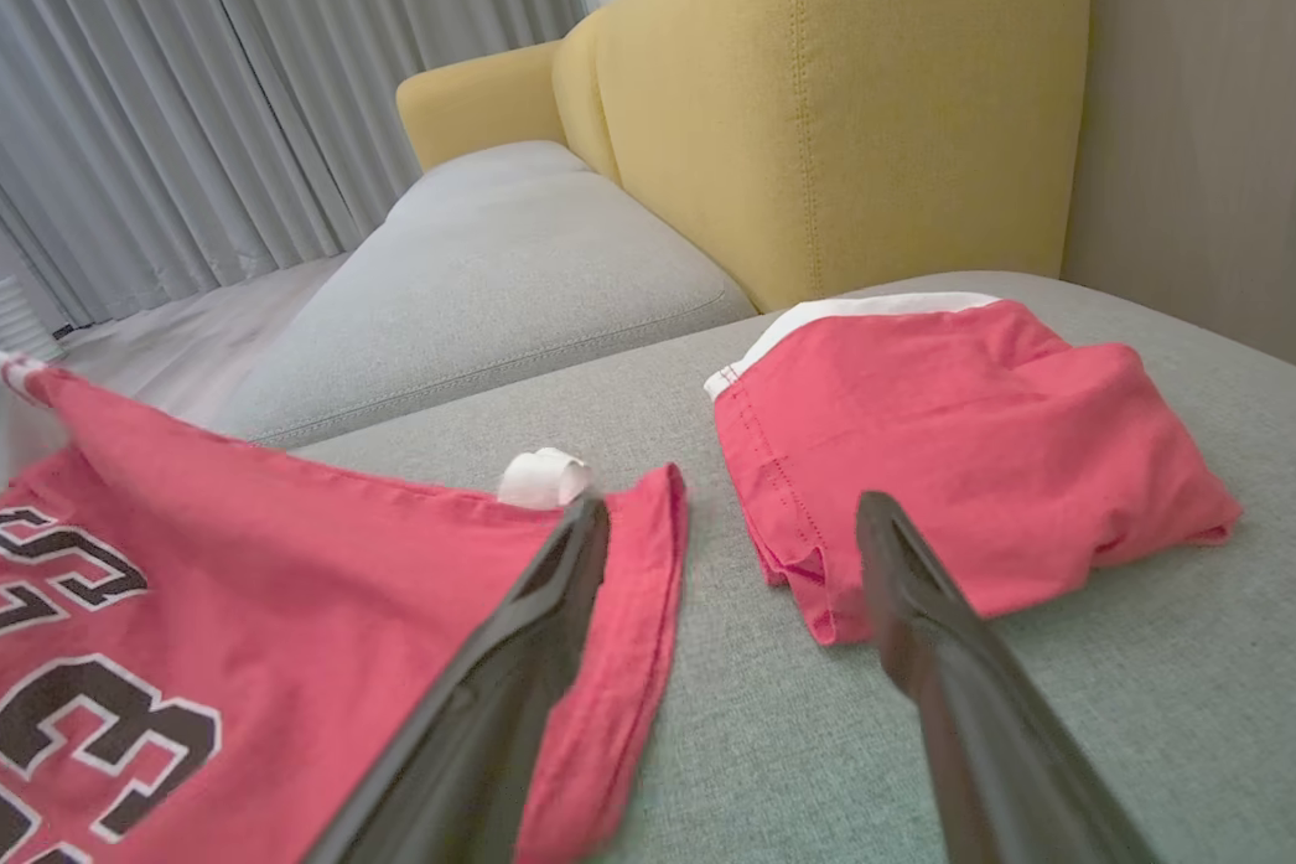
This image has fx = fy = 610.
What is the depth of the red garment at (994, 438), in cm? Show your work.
Physical size ≈ 15.6 cm
Edge pixels: (748, 520), (1154, 386)
Size in pixels = √((1154 - 748)² + (520 - 386)²) = 428 px
Depth = focal length × physical size / size in pixels = 610 × 15.6 / 428 = 22.2 cm
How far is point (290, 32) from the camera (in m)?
2.672
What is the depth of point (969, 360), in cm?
24.5
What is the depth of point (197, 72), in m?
2.625
